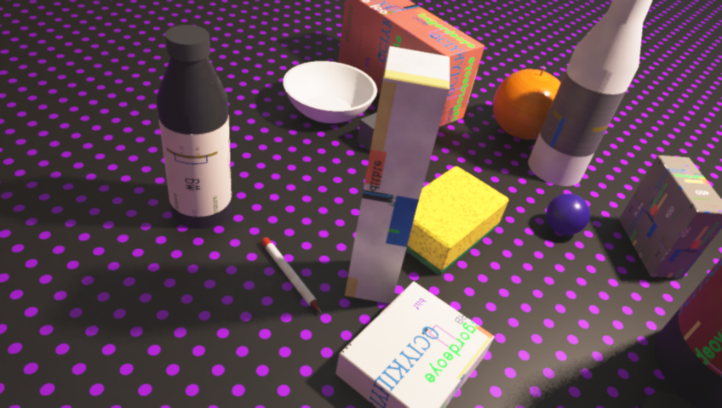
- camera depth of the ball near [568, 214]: 52.3 cm
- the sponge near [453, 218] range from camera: 49.0 cm
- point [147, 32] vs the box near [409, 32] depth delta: 11.8 cm
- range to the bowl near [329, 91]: 67.5 cm
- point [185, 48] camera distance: 39.1 cm
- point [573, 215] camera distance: 52.3 cm
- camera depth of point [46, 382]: 37.4 cm
